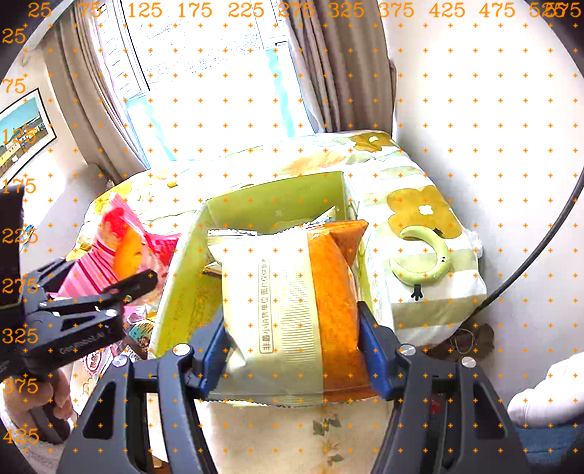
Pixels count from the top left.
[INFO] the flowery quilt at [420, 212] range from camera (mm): 633
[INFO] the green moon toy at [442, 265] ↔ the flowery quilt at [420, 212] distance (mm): 221
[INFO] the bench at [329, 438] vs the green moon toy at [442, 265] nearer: bench
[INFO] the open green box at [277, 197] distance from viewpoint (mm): 374
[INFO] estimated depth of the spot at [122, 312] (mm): 99
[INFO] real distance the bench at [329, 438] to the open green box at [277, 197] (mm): 372
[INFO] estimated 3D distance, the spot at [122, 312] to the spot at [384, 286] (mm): 209
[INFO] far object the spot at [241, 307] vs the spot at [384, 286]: spot at [384, 286]
